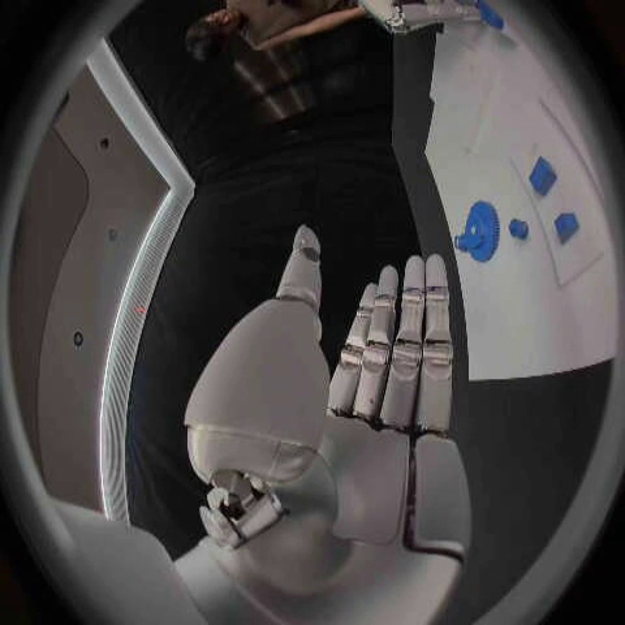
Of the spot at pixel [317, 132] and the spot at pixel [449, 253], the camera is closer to the spot at pixel [449, 253].
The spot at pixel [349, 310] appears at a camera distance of 61 centimetres.
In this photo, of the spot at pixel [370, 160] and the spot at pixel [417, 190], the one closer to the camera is the spot at pixel [417, 190].
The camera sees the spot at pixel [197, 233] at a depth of 123 centimetres.
